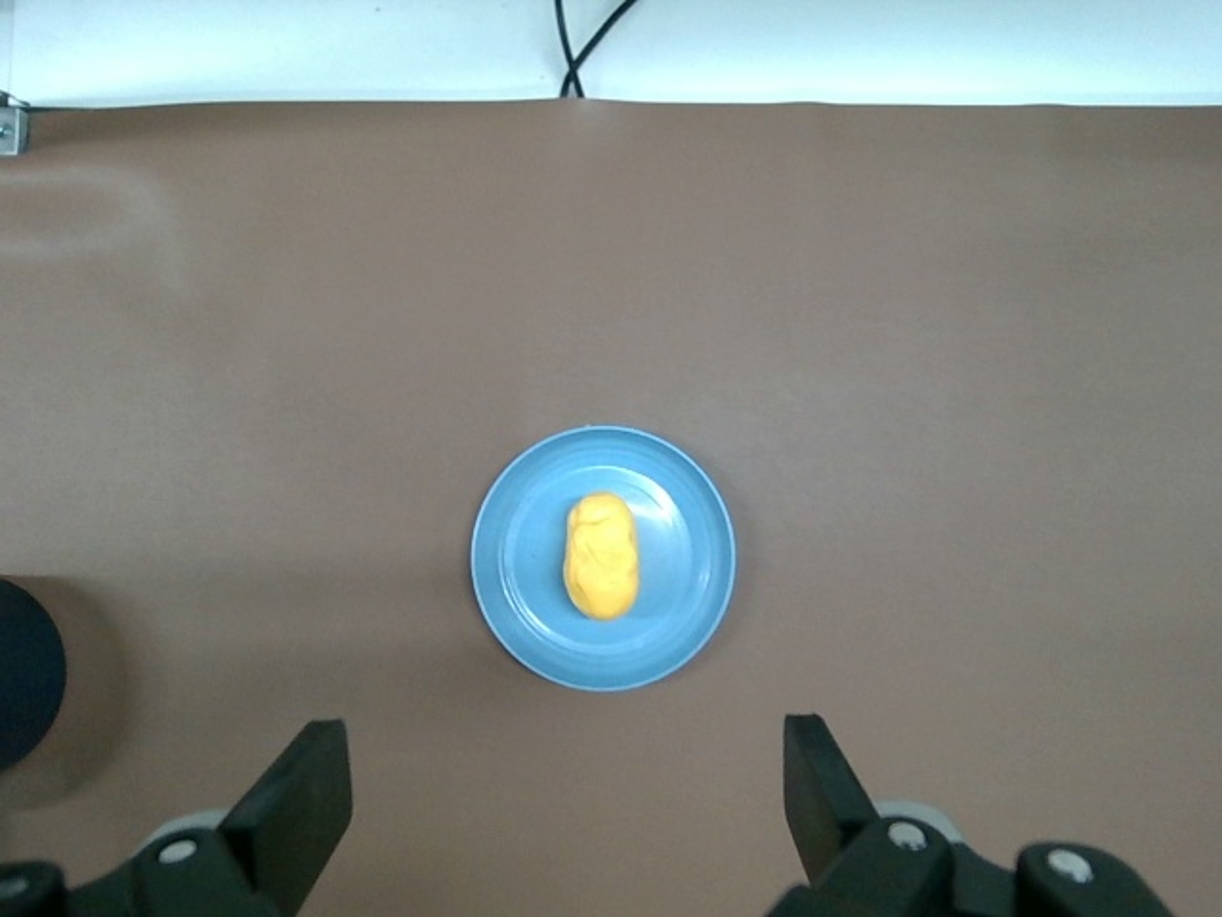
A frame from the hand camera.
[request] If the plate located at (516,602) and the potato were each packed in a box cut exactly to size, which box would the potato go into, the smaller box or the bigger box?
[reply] the smaller box
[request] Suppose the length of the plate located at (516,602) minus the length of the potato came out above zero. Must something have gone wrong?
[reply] no
